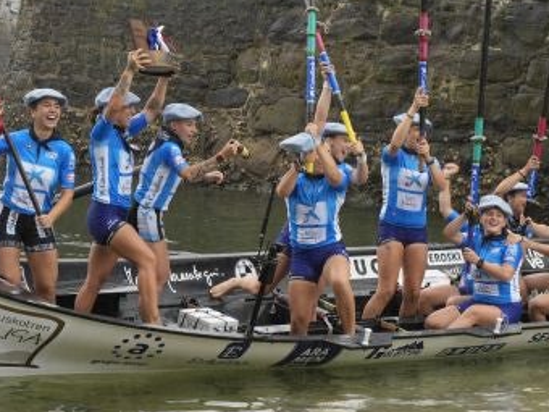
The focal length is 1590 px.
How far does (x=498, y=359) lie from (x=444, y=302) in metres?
0.78

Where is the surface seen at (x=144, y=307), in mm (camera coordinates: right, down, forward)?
(-963, 754, 11991)

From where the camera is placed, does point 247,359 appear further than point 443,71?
No

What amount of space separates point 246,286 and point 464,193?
8.12 meters

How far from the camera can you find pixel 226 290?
13.6m

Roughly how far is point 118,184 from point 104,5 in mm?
14502

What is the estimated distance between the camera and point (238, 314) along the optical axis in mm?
13595

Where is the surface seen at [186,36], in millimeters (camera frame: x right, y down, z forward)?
(-1348, -2601, 24477)

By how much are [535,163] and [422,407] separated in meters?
3.59

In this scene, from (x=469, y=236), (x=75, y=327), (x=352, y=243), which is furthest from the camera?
(x=352, y=243)

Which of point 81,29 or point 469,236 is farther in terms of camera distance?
point 81,29

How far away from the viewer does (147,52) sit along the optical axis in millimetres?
10789

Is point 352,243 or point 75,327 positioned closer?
point 75,327

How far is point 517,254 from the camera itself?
13.2 meters

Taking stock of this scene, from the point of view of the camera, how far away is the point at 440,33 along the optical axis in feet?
70.3

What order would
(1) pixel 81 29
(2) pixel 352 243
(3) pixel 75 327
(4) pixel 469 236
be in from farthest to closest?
(1) pixel 81 29
(2) pixel 352 243
(4) pixel 469 236
(3) pixel 75 327

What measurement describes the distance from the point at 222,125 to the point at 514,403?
12.6 meters

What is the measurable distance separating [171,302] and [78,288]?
79cm

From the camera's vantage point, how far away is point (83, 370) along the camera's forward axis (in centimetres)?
1163

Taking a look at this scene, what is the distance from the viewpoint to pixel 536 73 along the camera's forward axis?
2047 centimetres

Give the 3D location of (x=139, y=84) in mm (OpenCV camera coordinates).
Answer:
(-2096, -1888, 24933)

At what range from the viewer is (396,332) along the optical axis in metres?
13.0

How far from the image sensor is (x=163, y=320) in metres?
13.1
